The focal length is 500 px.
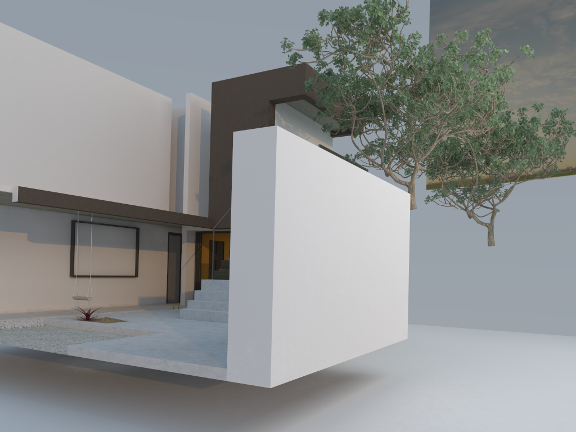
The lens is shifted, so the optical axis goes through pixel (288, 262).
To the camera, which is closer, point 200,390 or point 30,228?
point 200,390

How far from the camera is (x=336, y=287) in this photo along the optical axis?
5.63 metres

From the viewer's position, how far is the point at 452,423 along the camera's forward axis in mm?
5646

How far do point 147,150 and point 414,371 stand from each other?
902cm

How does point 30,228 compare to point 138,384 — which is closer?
point 138,384

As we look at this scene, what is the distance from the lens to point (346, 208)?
19.2 ft

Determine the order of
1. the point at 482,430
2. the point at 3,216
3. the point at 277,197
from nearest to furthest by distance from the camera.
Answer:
the point at 277,197 → the point at 482,430 → the point at 3,216

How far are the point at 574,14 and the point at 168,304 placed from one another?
18.0m

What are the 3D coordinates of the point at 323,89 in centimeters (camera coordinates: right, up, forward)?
(72, 350, 1001)

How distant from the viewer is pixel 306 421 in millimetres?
5597

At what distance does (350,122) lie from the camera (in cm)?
1079

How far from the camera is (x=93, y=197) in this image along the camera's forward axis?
11827 millimetres

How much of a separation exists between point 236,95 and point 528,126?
826cm

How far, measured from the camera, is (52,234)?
429 inches

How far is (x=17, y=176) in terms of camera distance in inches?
402

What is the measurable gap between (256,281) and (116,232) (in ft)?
29.1

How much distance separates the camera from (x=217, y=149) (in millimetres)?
12620

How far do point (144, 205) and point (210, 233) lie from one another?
1.88 m

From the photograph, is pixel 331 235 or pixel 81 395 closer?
pixel 331 235

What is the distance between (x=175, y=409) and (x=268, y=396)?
51.0 inches

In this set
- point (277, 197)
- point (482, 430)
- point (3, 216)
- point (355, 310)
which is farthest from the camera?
point (3, 216)

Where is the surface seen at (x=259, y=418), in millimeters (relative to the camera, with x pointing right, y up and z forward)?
(-324, -1776, 5660)

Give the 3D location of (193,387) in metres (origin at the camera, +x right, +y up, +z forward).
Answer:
(-1.35, -1.78, 7.09)
